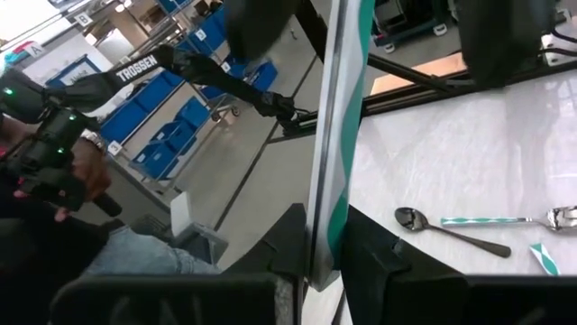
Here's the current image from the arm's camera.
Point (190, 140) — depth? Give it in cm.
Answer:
343.6 centimetres
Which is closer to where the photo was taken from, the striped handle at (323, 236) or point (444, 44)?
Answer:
the striped handle at (323, 236)
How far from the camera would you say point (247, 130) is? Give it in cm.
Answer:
339.1 centimetres
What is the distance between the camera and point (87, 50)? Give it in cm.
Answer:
294.5 centimetres
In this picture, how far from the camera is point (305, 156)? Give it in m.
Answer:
2.346 metres
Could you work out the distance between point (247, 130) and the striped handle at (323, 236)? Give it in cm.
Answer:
337.0 centimetres
